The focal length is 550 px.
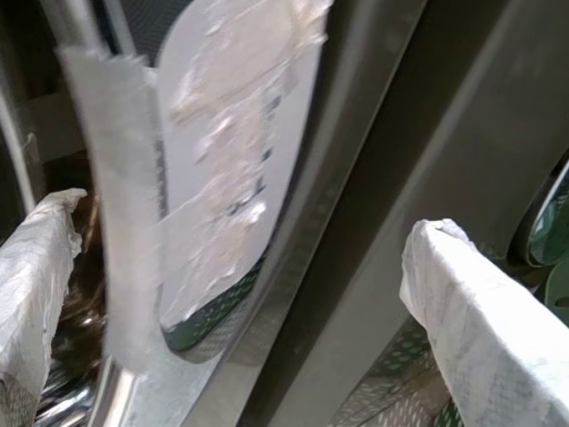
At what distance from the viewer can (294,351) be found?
1.284 ft

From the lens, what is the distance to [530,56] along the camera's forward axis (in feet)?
0.831

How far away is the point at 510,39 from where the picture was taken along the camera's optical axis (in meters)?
0.235

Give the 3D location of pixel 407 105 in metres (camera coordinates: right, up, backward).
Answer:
(0.051, 0.047, -0.253)

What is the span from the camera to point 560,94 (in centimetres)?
29.5

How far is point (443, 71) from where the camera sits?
0.240 meters

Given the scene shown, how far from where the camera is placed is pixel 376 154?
0.272m

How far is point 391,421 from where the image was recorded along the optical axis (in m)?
0.659

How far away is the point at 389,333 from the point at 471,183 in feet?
0.535

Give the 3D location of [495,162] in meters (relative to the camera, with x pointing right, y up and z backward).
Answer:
(0.108, 0.026, -0.312)

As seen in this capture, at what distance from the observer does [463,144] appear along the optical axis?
27.6 centimetres

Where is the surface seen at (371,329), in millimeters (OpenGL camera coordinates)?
(61, -85, -409)

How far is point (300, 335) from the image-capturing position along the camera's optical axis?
14.83 inches
